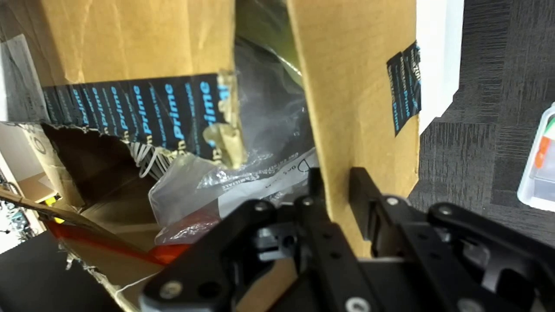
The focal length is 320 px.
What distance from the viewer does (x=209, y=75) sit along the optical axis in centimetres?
12.3

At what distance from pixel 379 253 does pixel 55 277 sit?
482 millimetres

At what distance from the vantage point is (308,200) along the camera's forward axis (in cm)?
12.8

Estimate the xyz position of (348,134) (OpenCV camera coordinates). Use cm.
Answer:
(3.6, -1.1, 16.7)

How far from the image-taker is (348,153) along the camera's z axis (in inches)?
6.61

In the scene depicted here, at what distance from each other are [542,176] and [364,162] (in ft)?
4.133

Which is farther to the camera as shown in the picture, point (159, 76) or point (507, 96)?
point (507, 96)

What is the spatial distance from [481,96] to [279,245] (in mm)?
1260

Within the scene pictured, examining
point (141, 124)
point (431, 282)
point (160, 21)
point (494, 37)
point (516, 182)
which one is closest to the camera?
point (431, 282)

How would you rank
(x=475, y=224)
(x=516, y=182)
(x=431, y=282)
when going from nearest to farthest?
(x=431, y=282) → (x=475, y=224) → (x=516, y=182)

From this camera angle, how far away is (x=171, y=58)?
0.469ft

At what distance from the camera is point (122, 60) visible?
6.81 inches

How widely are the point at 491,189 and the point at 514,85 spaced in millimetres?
406

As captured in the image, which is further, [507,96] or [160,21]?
[507,96]

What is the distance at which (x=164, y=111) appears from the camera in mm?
157

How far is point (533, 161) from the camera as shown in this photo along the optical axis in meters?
1.010

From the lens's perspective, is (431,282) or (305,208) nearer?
(431,282)

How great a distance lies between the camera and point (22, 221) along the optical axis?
3.192m

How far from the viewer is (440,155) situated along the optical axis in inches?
51.11

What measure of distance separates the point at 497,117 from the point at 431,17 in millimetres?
639

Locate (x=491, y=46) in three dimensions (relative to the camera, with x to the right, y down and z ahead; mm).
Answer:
(701, -364, 1053)

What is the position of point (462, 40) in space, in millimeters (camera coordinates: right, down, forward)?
(628, -400, 1095)

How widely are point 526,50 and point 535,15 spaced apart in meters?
0.103
